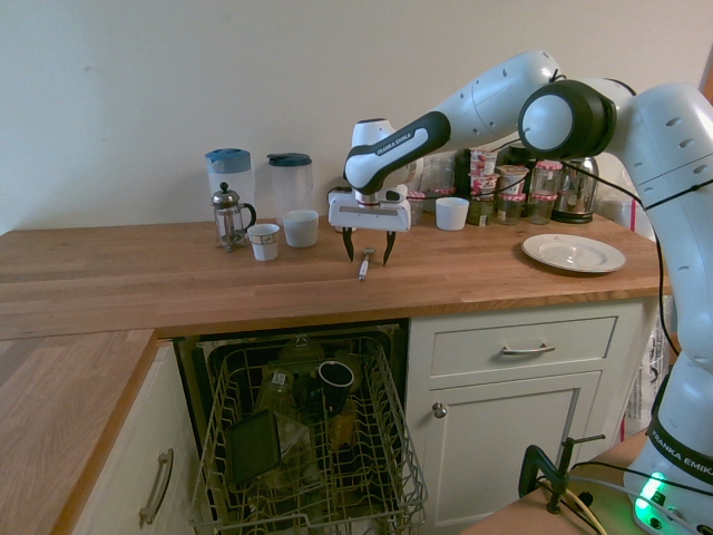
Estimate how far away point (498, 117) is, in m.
0.700
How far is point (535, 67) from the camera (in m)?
0.643
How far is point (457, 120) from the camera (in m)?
0.739
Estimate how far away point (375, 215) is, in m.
1.058
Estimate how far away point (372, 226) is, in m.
1.074
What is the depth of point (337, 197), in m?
1.062
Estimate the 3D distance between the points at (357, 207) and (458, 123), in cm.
37.7
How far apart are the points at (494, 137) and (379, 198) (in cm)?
32.9
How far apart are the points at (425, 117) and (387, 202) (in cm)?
29.2
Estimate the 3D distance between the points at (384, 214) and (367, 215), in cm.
4.3
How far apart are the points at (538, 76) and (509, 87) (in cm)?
4.2
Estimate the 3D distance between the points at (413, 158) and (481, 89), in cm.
15.8
